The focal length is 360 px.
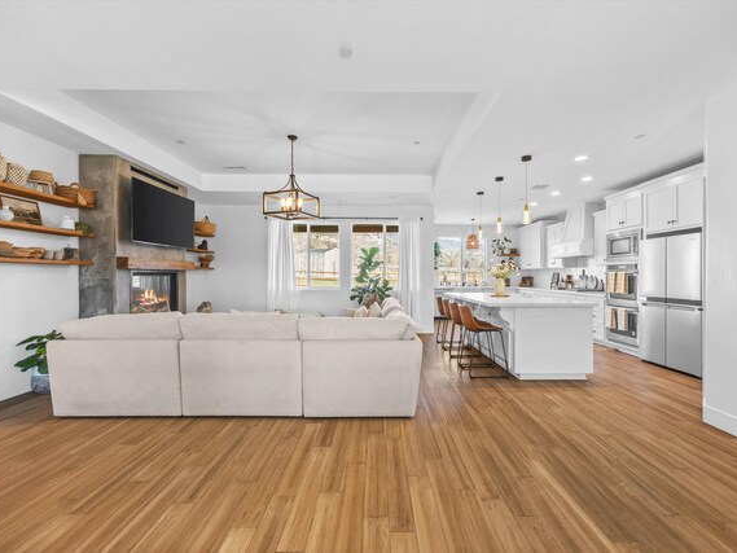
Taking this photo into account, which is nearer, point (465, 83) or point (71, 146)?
point (465, 83)

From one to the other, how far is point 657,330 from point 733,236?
236cm

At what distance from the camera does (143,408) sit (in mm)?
2950

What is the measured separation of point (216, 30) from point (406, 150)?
3041 mm

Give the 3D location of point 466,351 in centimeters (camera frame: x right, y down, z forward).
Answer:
(148, 113, 534)

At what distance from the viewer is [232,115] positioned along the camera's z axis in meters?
3.80

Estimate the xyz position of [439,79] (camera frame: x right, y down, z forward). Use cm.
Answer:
(49, -135, 246)

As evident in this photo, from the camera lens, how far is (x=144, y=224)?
4.47 metres

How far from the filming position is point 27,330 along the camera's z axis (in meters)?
3.64

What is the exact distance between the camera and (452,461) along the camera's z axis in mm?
2197

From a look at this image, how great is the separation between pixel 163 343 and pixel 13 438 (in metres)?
1.11

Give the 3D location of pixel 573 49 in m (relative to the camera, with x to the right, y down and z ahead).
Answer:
(1.22, -1.35, 2.10)

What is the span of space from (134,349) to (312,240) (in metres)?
4.76

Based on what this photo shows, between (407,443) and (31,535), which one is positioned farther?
(407,443)

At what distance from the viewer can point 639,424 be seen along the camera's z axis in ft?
8.95

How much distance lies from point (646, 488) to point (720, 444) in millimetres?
1017

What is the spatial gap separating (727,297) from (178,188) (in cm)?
648

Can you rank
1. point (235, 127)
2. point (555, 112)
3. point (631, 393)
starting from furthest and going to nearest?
point (235, 127)
point (631, 393)
point (555, 112)

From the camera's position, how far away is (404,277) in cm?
719

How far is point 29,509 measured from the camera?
71.7 inches

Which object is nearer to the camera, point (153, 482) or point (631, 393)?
point (153, 482)

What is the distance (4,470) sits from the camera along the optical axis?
218 centimetres

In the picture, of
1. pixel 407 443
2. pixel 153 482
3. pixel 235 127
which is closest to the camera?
pixel 153 482
